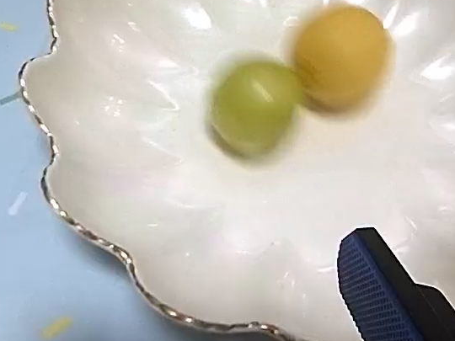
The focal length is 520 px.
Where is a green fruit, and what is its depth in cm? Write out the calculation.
Position in the image: (259, 94)
Edge pixels: (231, 150), (275, 61)
Size in the image = √((275 − 231)² + (150 − 61)²) = 99 px
Real size ≈ 5.0 cm
Depth = focal length × real size ÷ size in the image = 520 × 5.0 ÷ 99 = 26.3 cm
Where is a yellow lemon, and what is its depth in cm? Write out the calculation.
Position in the image: (343, 49)
Edge pixels: (318, 13), (365, 98)
Size in the image = √((365 − 318)² + (98 − 13)²) = 97 px
Real size ≈ 5.1 cm
Depth = focal length × real size ÷ size in the image = 520 × 5.1 ÷ 97 = 27.3 cm
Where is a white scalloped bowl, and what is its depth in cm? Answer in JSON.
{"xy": [451, 159], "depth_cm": 25.3}
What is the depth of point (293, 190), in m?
0.255
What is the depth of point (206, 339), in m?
0.217
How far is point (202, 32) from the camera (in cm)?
31.7
